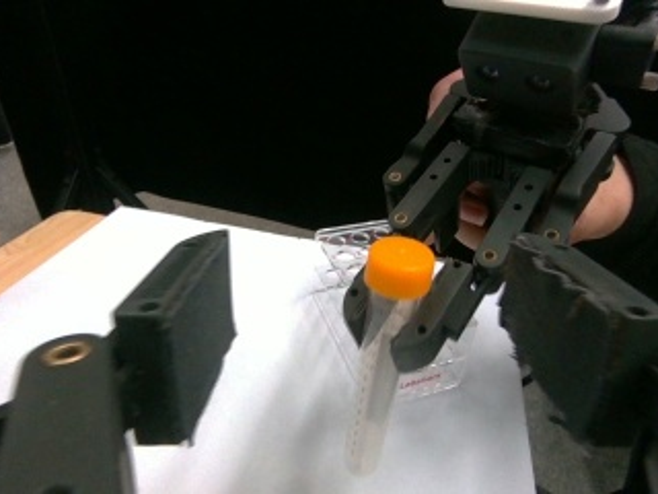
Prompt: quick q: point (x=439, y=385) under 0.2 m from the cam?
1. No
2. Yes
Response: 1

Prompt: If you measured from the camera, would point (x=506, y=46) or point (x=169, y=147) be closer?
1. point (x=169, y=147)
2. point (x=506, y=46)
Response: 2

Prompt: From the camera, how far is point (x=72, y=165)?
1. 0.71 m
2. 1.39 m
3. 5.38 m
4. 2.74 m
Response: 2

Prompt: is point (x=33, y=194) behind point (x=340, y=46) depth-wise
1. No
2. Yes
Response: 2

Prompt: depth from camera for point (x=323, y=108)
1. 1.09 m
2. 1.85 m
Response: 1

